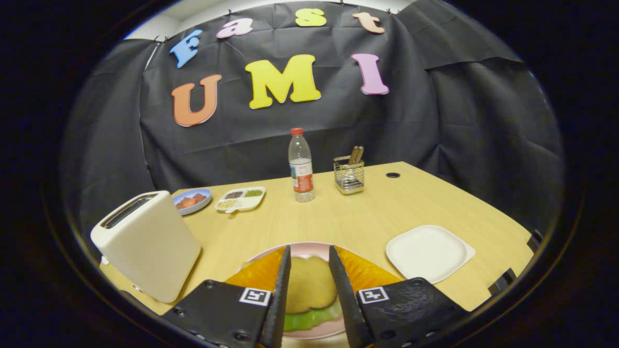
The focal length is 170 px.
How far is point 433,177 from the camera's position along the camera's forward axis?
0.526 meters

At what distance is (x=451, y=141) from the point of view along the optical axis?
2.288 ft

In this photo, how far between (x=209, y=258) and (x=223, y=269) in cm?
5.0

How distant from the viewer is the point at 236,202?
50.2cm

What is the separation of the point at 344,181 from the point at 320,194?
0.309 feet

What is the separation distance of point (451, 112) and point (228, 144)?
48.41 inches

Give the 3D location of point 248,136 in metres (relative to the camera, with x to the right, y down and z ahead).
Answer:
(-0.297, -0.210, 0.771)

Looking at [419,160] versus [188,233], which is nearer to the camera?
[188,233]

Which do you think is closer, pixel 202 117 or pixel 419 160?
pixel 202 117

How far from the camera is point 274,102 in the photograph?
74.3 centimetres

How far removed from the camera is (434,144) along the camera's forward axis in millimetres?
816

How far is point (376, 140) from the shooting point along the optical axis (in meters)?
0.847

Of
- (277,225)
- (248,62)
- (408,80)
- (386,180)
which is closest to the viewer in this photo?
(277,225)

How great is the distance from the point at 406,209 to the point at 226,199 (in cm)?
55.3

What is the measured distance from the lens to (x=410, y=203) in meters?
0.381

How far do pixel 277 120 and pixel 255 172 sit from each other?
31.1cm

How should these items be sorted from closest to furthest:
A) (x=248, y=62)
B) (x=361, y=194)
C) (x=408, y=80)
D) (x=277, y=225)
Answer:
(x=277, y=225) < (x=361, y=194) < (x=248, y=62) < (x=408, y=80)

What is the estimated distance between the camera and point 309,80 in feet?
2.379

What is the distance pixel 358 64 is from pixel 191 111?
0.949 m

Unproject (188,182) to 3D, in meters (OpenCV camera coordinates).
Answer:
(-0.675, 0.056, 0.767)

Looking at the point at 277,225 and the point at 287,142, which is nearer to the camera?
the point at 277,225

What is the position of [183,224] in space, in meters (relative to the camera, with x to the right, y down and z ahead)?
(-0.240, 0.111, 0.239)

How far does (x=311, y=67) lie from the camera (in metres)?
0.703
